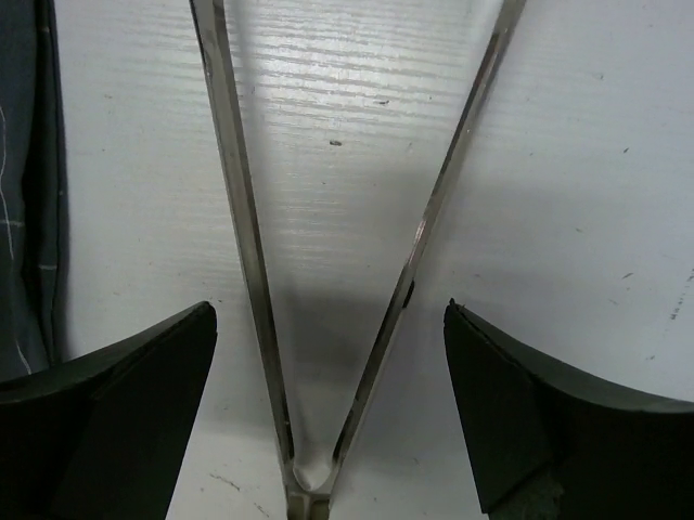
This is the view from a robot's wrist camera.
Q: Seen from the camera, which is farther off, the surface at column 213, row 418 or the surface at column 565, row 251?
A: the surface at column 213, row 418
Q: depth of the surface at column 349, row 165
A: 16 cm
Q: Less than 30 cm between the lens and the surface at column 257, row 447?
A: yep
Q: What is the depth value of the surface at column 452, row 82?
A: 15 cm
